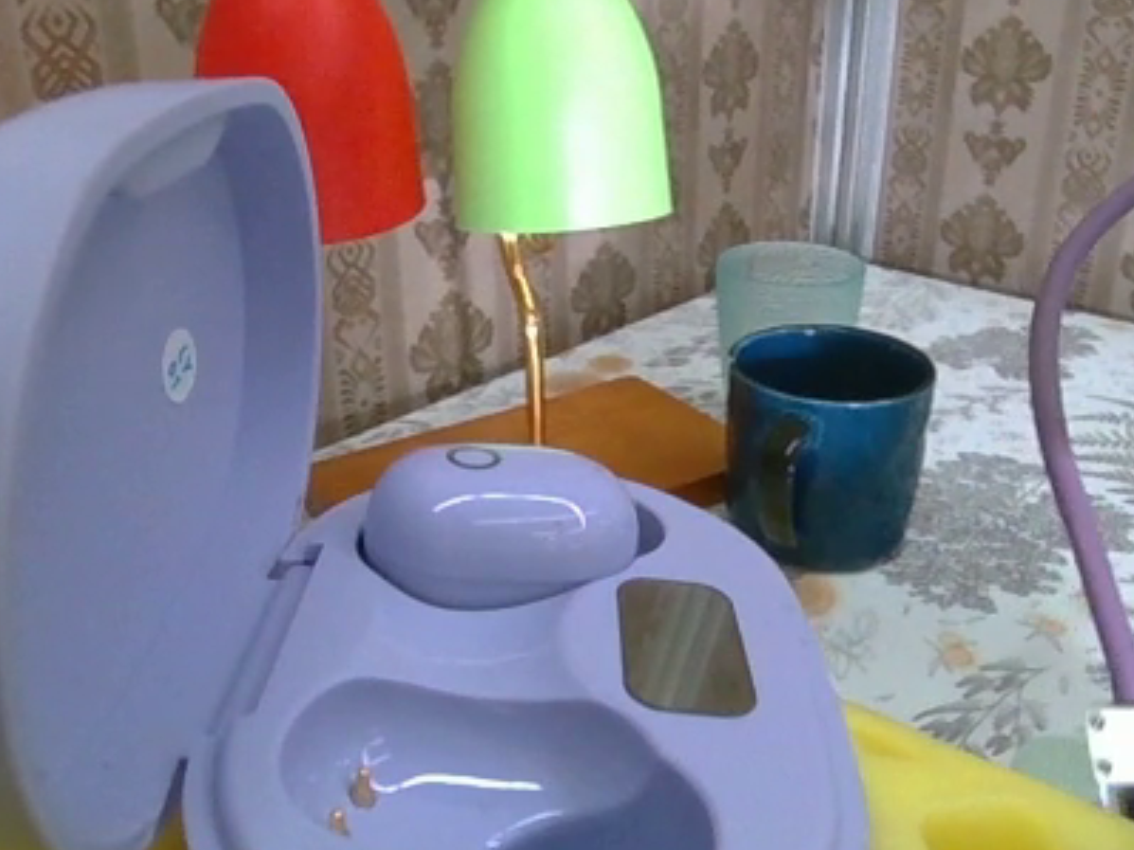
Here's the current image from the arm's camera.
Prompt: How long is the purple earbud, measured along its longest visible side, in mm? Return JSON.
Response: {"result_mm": 21}

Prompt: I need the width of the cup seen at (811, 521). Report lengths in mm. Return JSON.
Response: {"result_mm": 81}

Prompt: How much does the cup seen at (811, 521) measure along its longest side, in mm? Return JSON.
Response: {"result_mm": 115}

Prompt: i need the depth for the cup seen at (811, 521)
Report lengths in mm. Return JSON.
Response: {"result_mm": 478}

